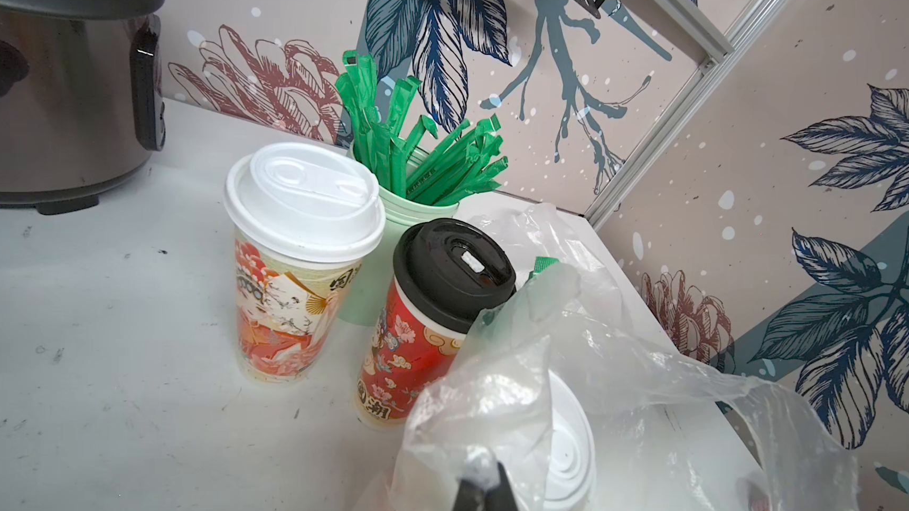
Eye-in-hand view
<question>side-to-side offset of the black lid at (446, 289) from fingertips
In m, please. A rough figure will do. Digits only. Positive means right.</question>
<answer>-0.02</answer>
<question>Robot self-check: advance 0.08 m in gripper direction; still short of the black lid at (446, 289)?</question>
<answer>yes</answer>
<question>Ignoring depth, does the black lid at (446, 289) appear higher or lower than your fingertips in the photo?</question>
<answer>higher</answer>
